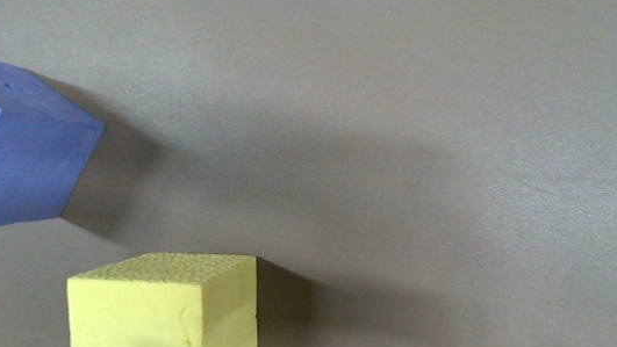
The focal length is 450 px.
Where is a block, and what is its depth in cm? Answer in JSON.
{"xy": [152, 316], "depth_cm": 17.5}
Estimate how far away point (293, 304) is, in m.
0.229
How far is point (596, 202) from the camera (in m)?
0.204
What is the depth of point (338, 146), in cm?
21.9
